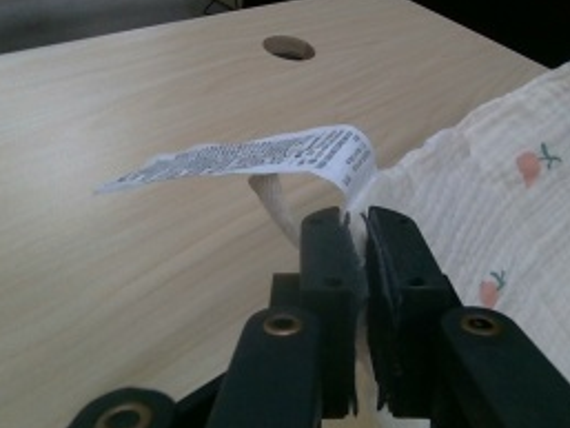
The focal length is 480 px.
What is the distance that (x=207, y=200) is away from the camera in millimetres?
280

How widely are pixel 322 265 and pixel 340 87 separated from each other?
34.7 cm

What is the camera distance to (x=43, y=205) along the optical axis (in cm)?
25.8

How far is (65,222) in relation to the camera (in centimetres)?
25.2

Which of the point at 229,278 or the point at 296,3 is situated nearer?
the point at 229,278

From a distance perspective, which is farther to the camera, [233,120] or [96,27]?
[96,27]

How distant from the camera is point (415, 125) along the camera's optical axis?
381 millimetres

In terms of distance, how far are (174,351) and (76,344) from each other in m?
0.04

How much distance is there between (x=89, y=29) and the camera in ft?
5.68

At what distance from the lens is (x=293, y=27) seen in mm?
476

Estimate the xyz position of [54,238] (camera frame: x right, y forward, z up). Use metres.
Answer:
(-0.114, 0.243, -0.012)

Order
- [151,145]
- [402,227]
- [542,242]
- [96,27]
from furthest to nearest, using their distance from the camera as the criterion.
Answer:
1. [96,27]
2. [151,145]
3. [542,242]
4. [402,227]

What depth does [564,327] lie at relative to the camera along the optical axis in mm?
224

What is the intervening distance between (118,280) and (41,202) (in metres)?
0.07

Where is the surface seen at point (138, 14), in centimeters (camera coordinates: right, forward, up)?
(-56.3, 187.8, 77.2)

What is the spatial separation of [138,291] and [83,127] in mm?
136

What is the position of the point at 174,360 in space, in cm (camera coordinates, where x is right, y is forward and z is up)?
(-4.7, 20.6, -6.2)

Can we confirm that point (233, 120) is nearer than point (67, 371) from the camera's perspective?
No

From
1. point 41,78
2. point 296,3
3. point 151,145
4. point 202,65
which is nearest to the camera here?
point 151,145

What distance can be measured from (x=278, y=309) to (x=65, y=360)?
0.529ft

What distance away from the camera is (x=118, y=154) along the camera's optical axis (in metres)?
0.30

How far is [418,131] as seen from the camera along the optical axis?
37.5 cm
